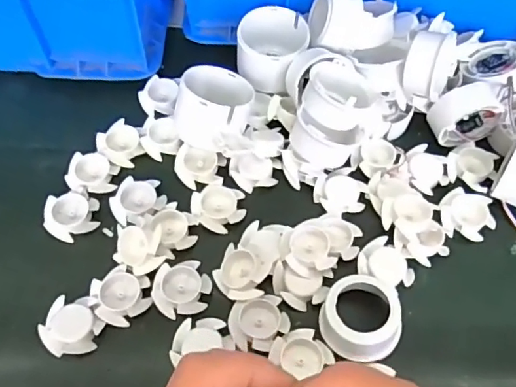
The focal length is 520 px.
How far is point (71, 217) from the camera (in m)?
0.39
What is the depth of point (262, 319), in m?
0.34
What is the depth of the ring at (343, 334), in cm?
34.3
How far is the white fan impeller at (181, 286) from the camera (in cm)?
36.5
